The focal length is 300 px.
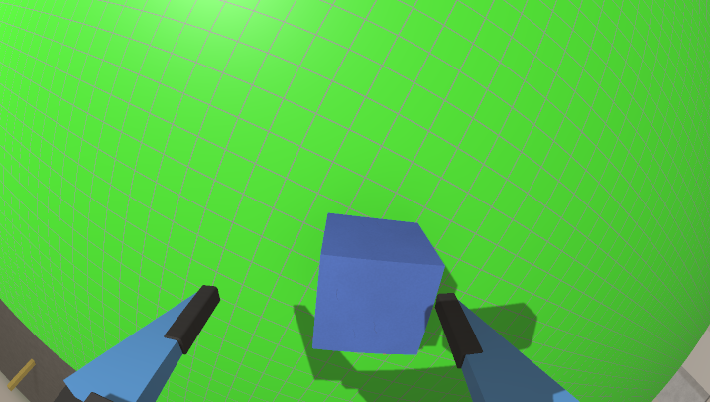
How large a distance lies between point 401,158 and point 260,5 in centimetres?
10.5

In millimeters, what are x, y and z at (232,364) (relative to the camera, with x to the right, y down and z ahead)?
(-88, 118, 181)

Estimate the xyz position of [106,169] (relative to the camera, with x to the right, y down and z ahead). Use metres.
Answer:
(-0.153, -0.020, 0.139)

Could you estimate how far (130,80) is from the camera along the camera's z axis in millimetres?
125

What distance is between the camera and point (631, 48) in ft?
0.41

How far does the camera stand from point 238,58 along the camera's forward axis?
0.13 metres

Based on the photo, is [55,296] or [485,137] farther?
[55,296]

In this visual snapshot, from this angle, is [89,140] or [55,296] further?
[55,296]

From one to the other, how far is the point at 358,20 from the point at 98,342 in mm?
325

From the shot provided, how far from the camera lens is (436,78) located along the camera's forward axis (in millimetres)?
133

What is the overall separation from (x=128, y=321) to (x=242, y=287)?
11.7 centimetres

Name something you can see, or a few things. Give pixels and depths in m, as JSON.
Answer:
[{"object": "cube", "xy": [375, 286], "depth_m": 0.110}]

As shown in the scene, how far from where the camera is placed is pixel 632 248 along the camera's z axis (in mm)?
168

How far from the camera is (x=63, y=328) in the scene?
0.580 ft

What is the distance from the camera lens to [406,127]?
140mm

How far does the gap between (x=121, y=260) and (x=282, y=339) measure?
12.3cm

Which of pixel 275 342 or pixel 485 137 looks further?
pixel 275 342

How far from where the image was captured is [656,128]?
0.14m
